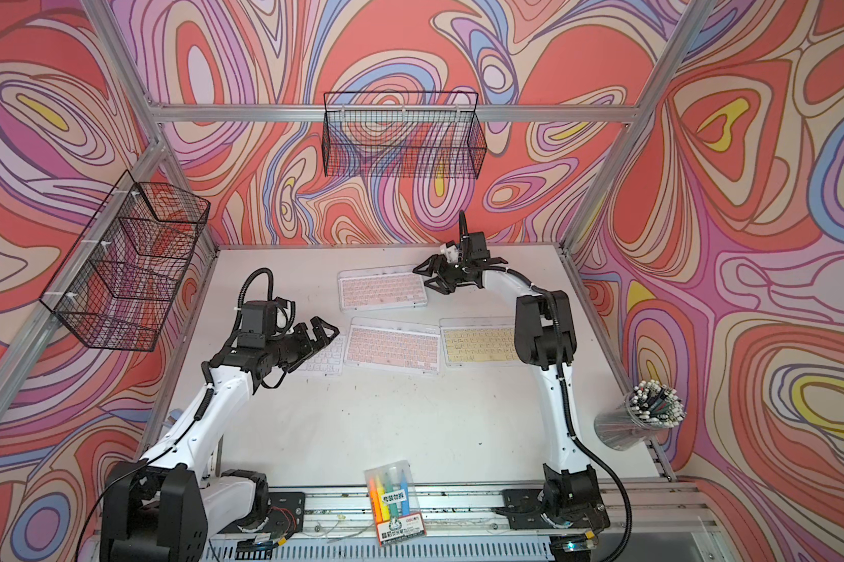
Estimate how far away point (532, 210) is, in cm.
116.6
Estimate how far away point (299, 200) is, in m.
1.132
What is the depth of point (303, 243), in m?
1.254
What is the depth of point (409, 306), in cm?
107.1
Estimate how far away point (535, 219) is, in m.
1.196
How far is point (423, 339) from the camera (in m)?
1.006
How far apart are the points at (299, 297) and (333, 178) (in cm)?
36.3
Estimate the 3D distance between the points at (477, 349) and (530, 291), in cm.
31.1
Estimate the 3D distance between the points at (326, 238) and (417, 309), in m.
0.404
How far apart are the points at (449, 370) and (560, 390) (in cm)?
31.8
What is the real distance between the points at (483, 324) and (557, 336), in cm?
43.1
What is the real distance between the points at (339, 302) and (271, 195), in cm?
38.3
